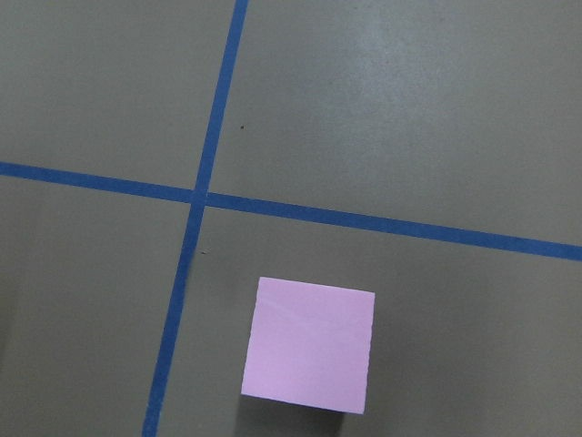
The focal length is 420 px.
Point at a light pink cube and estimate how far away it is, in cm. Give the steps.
Position in the image: (307, 355)
Opposite edges: (302, 404), (319, 285)
Apparent span = √((319 − 302)² + (404 − 285)²) = 120 px
Real span ≈ 6.0 cm
Distance = focal length × real span ÷ apparent span = 420 × 6.0 ÷ 120 = 21.0 cm
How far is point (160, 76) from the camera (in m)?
0.320
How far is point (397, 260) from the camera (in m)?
0.284
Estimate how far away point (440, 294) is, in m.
0.278
